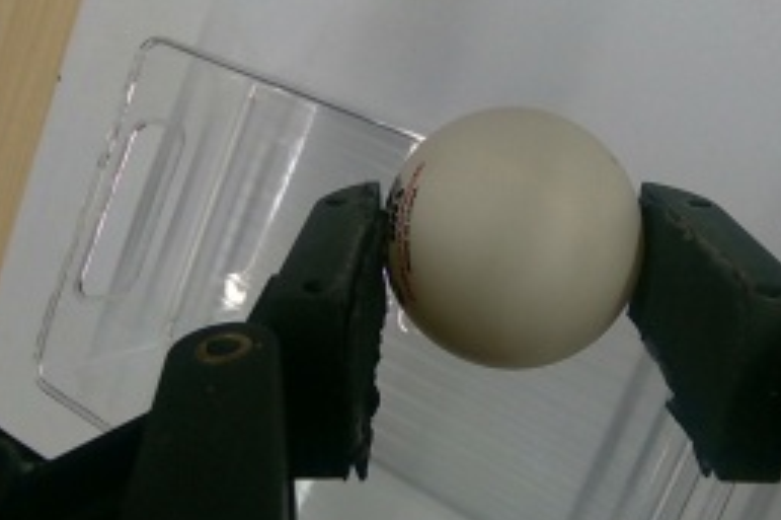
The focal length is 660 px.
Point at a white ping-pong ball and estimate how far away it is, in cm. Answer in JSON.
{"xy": [515, 241], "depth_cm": 7.8}
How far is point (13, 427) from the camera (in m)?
0.387
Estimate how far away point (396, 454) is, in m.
0.312
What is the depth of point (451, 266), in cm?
8.0
